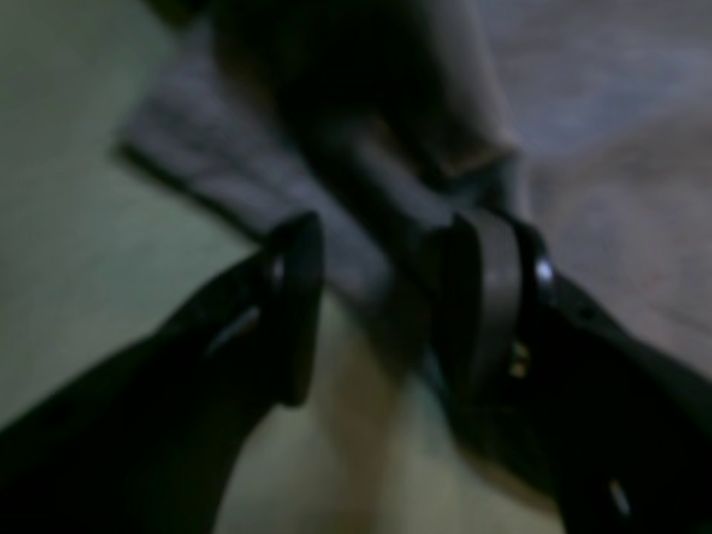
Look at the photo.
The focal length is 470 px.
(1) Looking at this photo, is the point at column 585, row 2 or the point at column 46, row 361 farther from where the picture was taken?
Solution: The point at column 585, row 2.
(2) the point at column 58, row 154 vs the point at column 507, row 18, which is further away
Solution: The point at column 507, row 18.
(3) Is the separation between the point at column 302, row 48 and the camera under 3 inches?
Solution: Nope.
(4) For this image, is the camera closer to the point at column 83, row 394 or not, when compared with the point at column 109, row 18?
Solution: Yep.
